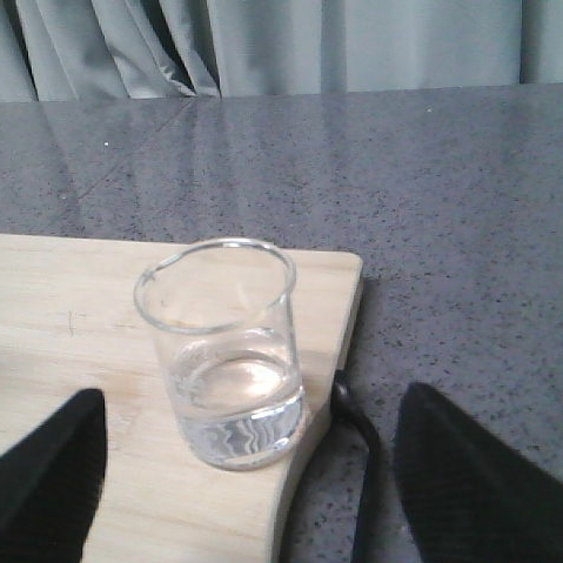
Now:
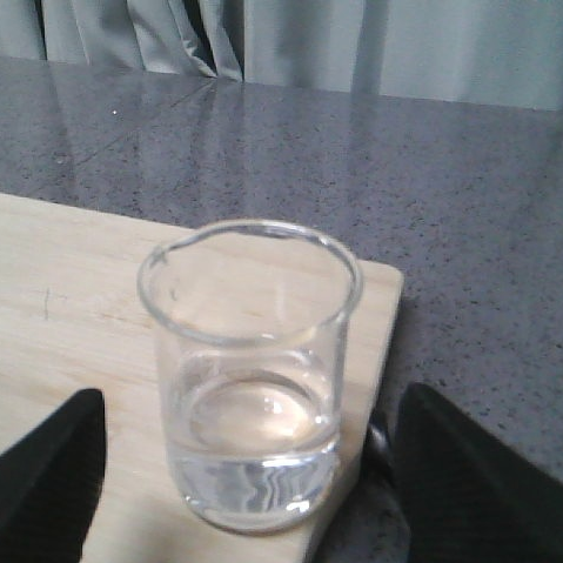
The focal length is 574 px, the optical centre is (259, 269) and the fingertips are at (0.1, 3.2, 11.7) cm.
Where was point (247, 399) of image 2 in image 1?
[233, 372]
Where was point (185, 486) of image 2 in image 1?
[192, 442]
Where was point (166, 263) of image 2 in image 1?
[154, 281]
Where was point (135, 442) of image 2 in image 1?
[153, 417]
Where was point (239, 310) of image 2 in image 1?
[213, 307]
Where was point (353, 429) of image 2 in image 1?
[320, 387]
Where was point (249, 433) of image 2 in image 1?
[237, 396]
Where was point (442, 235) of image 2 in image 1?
[402, 218]
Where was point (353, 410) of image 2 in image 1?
[320, 373]
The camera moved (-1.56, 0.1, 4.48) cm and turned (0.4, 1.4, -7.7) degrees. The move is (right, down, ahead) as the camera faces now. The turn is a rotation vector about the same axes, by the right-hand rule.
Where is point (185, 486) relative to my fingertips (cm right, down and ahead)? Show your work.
Same point in image 1: (192, 442)
Lens distortion: small
Corrected for the turn = (192, 442) rotated by (-0.4, -1.4, 7.7) degrees = (155, 435)
Parallax in y = 435 − 486 = -51 px
Pixels from centre = 435 − 269 = 166 px
Depth = (focal length × move down − pixels from centre × move ahead) ÷ parallax = (574 × 0.1 − 166 × 4.48) ÷ (-51) = (57.4 − 743.68) ÷ (-51) = -686.28 ÷ (-51) = 13.5 cm
Right of the camera = (x − centre x) × depth ÷ focal length = (185 − 259) × 13.5 ÷ 574 = -1.7 cm
Down from the camera = (y − centre y) × depth ÷ focal length = (486 − 269) × 13.5 ÷ 574 = 5.1 cm
Offset = (right, down, depth) − fingertips = (-1.7, 5.1, 13.5) − (0.1, 3.2, 11.7) = (-1.8, 1.9, 1.8) cm
Between the fingers? no
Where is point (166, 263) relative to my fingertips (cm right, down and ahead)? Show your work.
Same point in image 1: (154, 281)
Lens distortion: small
Corrected for the turn = (154, 281) rotated by (-0.4, -1.4, 7.7) degrees = (139, 270)
Parallax in x = 139 − 166 = -27 px
Pixels from centre = 139 − 259 = -120 px
Depth = (focal length × move right − pixels from centre × move ahead) ÷ parallax = (574 × (-1.56) − (-120) × 4.48) ÷ (-27) = (-895.44 − (-537.6)) ÷ (-27) = -357.84 ÷ (-27) = 13.3 cm
Right of the camera = (x − centre x) × depth ÷ focal length = (166 − 259) × 13.3 ÷ 574 = -2.2 cm
Down from the camera = (y − centre y) × depth ÷ focal length = (263 − 269) × 13.3 ÷ 574 = -0.1 cm
Offset = (right, down, depth) − fingertips = (-2.2, -0.1, 13.3) − (0.1, 3.2, 11.7) = (-2.3, -3.3, 1.6) cm
Between the fingers? no
